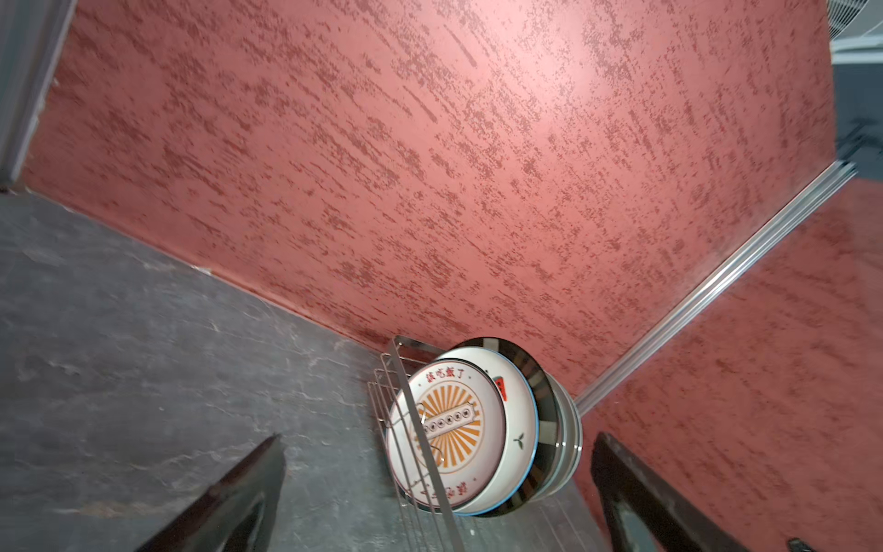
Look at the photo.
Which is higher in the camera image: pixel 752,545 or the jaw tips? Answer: the jaw tips
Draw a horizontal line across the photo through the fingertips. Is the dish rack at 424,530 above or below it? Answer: below
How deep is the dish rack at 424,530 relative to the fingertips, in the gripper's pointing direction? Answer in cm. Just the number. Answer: 16.3
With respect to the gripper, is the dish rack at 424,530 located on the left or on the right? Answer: left
